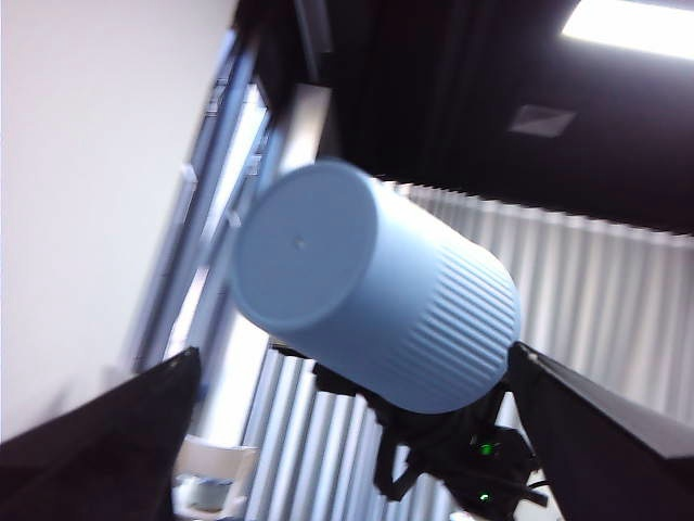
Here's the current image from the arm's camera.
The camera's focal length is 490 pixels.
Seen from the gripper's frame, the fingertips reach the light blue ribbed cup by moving 0.4 cm left, 0.0 cm up and 6.5 cm forward.
